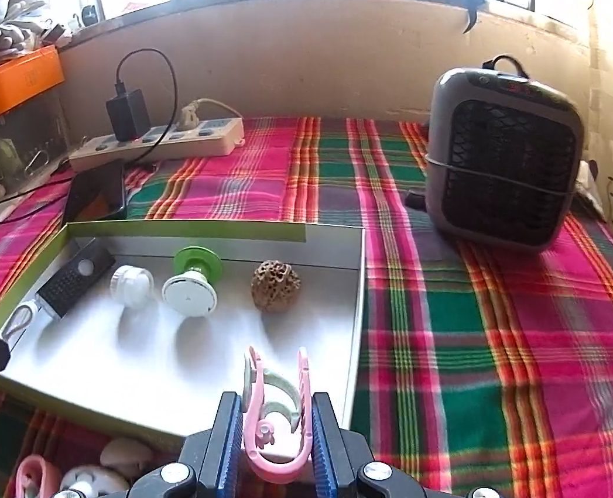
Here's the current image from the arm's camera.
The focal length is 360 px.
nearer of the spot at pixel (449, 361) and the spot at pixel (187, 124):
The spot at pixel (449, 361)
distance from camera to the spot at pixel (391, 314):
0.22 m
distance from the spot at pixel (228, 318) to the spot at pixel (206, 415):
0.07 m
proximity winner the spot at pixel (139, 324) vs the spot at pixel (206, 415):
The spot at pixel (206, 415)
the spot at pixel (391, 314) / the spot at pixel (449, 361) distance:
0.05 m
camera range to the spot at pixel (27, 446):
0.14 m
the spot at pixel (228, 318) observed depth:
0.21 m
